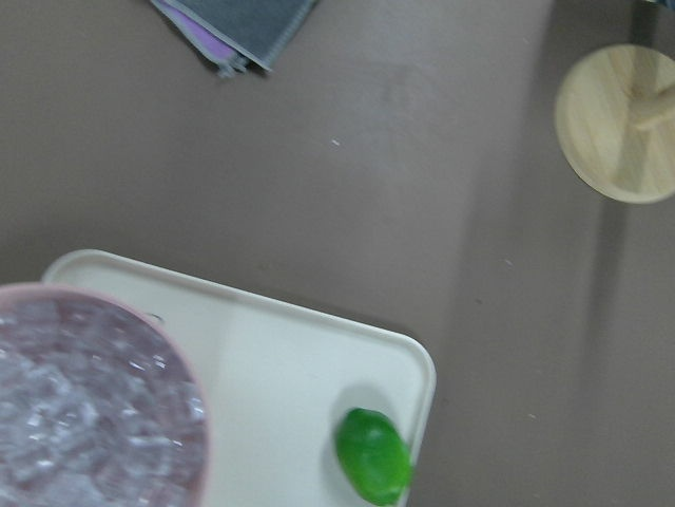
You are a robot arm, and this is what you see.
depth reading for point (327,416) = 15.1 inches
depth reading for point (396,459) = 13.5 inches
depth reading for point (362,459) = 13.4 inches
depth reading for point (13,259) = 14.5 inches
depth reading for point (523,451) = 15.8 inches
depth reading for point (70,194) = 15.0 inches
